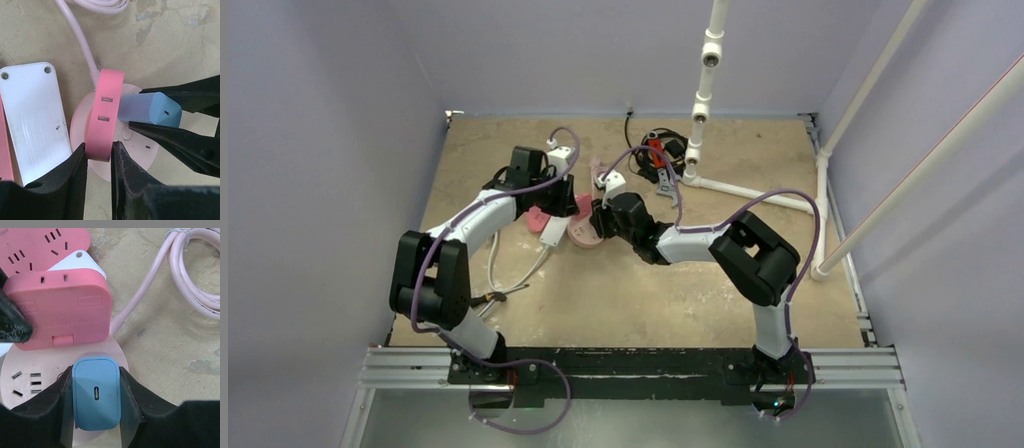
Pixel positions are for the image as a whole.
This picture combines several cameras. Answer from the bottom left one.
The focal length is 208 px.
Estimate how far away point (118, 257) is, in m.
0.233
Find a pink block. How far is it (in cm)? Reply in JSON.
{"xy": [58, 310], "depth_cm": 12.1}
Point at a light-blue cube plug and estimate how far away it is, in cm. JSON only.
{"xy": [96, 398], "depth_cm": 11.9}
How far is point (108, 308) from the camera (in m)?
0.125
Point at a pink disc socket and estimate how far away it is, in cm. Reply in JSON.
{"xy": [37, 362], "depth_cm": 15.8}
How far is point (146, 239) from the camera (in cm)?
23.3
